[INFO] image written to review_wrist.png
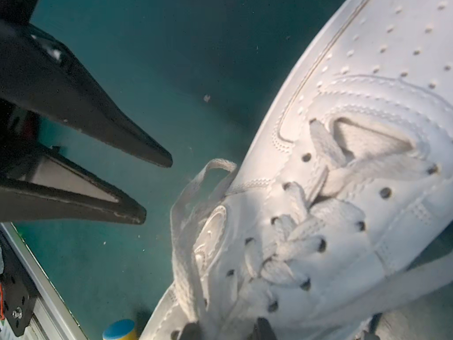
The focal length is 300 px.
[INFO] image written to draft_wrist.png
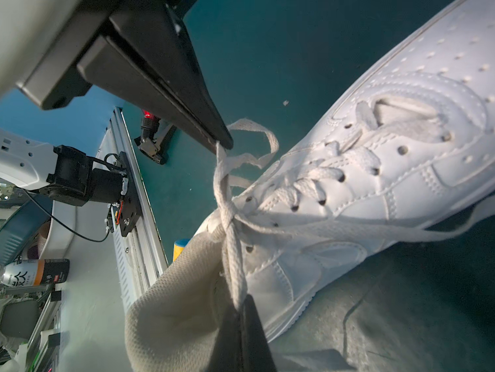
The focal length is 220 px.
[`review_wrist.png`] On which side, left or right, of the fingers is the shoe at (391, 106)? Right.
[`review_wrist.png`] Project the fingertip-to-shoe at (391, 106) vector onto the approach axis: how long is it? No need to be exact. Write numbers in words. Three centimetres.
